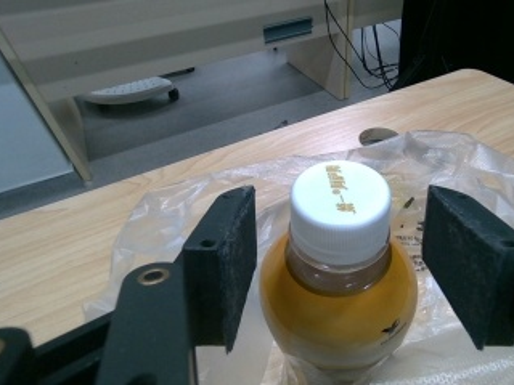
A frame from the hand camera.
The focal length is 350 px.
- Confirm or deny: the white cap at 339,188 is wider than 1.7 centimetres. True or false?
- true
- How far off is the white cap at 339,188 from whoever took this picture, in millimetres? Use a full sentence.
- The camera sees the white cap at 339,188 at a depth of 102 millimetres.
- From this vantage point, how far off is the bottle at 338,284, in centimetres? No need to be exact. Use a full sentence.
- From the lens, the bottle at 338,284 is about 11 centimetres away.
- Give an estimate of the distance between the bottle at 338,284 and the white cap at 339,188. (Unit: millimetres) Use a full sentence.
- A straight line from the bottle at 338,284 to the white cap at 339,188 would be 30 millimetres long.
